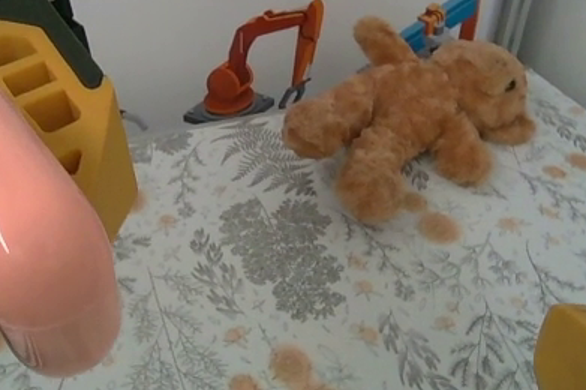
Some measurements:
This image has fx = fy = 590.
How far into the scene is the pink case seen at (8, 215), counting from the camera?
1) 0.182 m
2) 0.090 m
2)
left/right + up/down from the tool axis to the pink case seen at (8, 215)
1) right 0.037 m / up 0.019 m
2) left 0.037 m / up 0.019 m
2)
